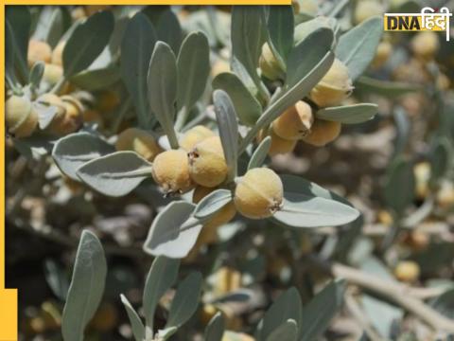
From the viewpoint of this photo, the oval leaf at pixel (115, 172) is 0.295 m away.
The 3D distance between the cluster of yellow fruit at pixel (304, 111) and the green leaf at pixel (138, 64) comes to 0.051 m.
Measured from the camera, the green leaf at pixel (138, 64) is 0.322 m away.
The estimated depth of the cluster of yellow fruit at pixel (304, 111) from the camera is 0.297 m.
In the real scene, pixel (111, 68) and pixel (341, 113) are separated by 0.077 m, point to point.
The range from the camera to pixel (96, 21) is 0.336 m.
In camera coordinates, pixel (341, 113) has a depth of 0.299 m.
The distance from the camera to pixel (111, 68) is 0.343 m.
